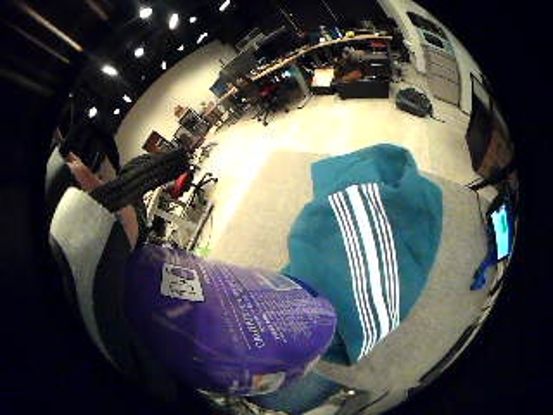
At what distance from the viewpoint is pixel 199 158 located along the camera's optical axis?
348.5 centimetres

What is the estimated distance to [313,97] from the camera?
1629 millimetres

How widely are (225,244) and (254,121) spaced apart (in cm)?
271.5

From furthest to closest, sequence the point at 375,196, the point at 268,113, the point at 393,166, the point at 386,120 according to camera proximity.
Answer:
the point at 268,113 > the point at 386,120 > the point at 393,166 > the point at 375,196

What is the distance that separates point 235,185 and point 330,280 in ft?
5.51

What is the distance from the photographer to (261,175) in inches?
16.51

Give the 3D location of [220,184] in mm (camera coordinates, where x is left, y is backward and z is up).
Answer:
(973, -1985, 255)

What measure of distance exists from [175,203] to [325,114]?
2.69 m

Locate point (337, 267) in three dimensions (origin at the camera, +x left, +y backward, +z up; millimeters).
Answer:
(-83, -166, -97)

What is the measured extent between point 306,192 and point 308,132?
1.29m

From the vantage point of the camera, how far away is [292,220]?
0.949ft

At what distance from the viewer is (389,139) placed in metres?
0.76

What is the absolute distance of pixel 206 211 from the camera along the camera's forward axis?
1.70 m

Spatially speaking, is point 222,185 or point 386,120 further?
point 222,185

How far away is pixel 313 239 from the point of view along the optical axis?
0.656 feet

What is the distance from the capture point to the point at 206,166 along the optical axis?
2.89 m

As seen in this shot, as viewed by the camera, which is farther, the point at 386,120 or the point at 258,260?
the point at 386,120

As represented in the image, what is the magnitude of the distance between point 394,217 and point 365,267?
0.08m

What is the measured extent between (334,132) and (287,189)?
1.12 m

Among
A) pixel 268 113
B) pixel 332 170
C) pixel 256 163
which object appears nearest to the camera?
pixel 332 170

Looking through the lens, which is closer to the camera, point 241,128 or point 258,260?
point 258,260

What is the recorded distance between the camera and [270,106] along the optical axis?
7.396 feet

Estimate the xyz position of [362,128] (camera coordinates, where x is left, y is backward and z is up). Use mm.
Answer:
(-725, -948, 634)
